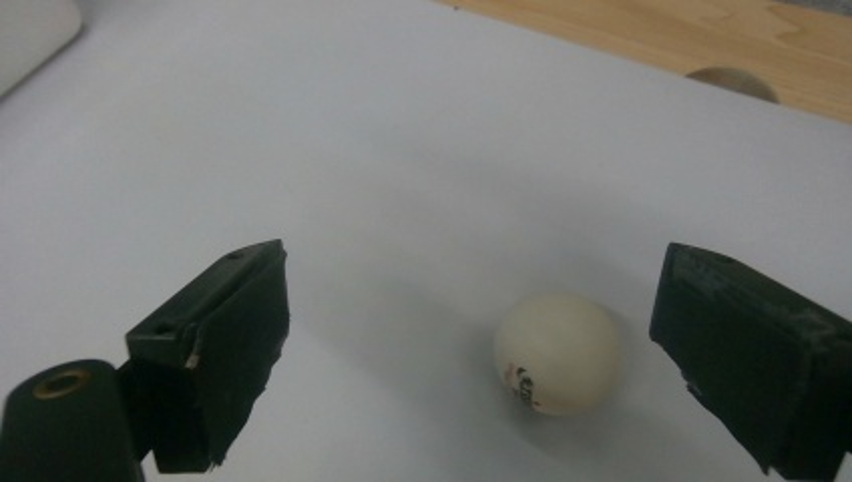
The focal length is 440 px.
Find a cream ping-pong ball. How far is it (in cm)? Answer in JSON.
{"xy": [557, 356], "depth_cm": 12.8}
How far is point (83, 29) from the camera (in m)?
0.29
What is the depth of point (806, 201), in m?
0.18
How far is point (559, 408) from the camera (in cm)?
13.1
